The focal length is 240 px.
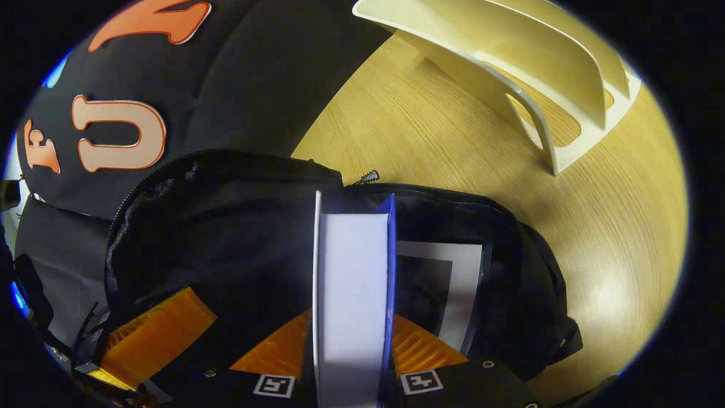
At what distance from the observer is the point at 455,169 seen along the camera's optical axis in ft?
0.885

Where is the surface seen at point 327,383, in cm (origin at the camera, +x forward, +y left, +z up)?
(7.8, 1.4, -9.8)

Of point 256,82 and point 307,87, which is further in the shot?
point 307,87

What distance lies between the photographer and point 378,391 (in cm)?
7.8

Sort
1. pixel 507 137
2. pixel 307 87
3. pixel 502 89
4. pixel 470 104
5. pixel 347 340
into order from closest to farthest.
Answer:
pixel 347 340 < pixel 502 89 < pixel 507 137 < pixel 470 104 < pixel 307 87

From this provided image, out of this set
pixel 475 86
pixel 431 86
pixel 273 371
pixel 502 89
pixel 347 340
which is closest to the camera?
pixel 273 371

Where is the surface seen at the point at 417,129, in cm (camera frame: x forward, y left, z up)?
(32.4, -8.4, 12.6)

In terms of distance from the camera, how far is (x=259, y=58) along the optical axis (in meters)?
0.353

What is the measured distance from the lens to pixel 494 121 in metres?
0.229

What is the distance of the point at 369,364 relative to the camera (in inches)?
3.33

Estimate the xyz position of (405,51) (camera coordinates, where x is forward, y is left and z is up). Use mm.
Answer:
(367, -96, 352)

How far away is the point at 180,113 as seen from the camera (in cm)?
36.5

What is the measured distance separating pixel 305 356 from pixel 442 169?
273 millimetres

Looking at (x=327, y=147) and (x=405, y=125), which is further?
(x=327, y=147)

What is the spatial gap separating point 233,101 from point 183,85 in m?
0.135

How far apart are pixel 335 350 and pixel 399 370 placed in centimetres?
3.2

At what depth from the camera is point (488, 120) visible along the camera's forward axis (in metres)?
0.234

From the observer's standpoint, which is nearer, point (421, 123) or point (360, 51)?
point (421, 123)

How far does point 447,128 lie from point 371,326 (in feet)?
0.932

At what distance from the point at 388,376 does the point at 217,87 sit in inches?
22.53

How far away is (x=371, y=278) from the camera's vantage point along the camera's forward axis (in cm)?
10.0

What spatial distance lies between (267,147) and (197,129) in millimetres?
219

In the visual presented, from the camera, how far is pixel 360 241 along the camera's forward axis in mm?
106
